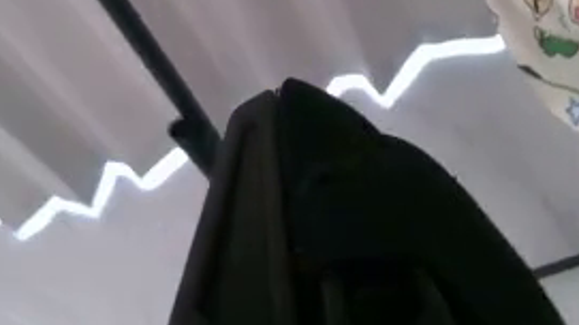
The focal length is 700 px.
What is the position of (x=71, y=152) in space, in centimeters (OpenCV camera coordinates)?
(-51.2, -2.2, 159.3)

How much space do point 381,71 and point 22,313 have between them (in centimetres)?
95.6

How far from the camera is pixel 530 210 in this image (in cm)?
130.2

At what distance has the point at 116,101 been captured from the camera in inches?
59.10

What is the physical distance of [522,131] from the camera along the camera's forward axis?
1.38 metres

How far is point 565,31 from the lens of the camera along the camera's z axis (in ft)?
2.07

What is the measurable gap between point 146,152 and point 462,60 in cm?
74.1

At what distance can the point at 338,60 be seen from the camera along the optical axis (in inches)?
62.17

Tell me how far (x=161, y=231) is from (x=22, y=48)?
487 mm

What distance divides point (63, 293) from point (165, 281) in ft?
0.83

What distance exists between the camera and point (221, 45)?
1457 millimetres

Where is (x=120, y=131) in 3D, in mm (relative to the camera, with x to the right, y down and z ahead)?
(-390, -71, 1576)

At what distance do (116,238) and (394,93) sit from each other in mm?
685

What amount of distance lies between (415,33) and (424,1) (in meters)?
0.09

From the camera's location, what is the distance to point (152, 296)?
1441 millimetres

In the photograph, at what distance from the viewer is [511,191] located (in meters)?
1.33

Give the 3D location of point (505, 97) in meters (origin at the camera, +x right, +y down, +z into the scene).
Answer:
(0.422, -0.130, 1.423)

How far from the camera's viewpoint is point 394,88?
1.51 metres
